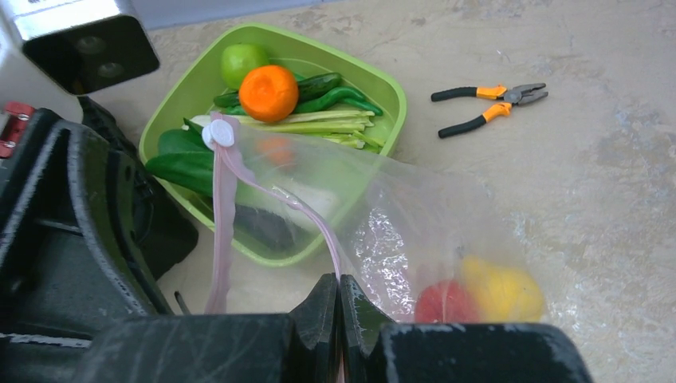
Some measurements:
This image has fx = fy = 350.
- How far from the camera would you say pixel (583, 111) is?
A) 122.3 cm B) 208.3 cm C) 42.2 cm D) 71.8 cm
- C) 42.2 cm
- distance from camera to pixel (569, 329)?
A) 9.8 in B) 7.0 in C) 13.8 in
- C) 13.8 in
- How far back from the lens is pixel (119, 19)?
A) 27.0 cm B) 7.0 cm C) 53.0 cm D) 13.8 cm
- D) 13.8 cm
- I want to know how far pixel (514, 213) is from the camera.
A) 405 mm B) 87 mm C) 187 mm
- A) 405 mm
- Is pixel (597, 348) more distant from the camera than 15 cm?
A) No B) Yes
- B) Yes
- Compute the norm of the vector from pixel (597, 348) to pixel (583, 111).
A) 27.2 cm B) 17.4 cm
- A) 27.2 cm
